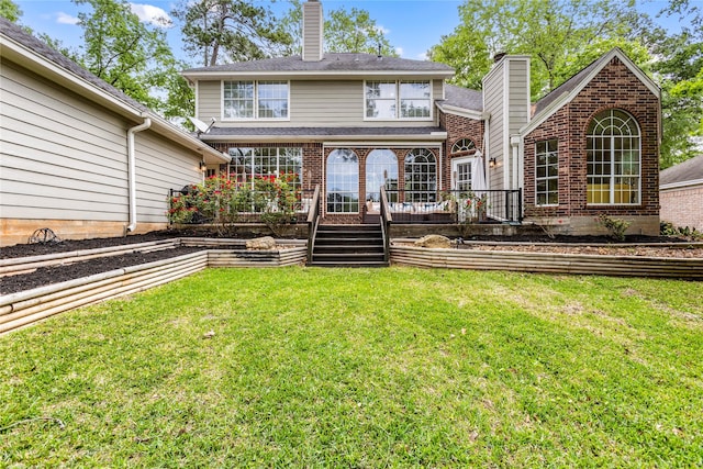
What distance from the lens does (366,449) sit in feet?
4.93

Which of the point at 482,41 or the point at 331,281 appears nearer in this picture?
the point at 331,281

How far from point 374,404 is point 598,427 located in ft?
4.22

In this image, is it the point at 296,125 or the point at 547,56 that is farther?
the point at 547,56

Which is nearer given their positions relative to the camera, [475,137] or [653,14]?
[475,137]

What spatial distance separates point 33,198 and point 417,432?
626 centimetres

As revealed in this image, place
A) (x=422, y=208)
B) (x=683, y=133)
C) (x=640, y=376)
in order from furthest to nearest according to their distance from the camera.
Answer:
(x=683, y=133), (x=422, y=208), (x=640, y=376)

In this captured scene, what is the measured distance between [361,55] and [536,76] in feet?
34.7

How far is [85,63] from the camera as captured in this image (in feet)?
48.5

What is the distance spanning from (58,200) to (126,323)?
3.68 m

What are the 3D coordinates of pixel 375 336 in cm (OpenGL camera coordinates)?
(22, -96, -272)

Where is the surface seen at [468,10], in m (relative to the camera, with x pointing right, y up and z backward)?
(7.48, 14.33, -18.52)

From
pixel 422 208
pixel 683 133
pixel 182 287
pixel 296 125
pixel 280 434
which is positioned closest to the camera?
pixel 280 434

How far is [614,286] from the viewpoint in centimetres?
439

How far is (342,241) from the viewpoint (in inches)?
271

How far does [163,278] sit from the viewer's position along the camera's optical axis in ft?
14.7

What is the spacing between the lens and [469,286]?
444cm

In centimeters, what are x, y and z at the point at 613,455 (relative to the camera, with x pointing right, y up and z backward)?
(135, -114, -149)

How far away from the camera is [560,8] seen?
53.6 feet

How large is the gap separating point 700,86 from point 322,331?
13.6 meters

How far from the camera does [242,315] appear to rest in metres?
3.20

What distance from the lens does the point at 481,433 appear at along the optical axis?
1626 millimetres

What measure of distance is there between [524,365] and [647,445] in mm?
755
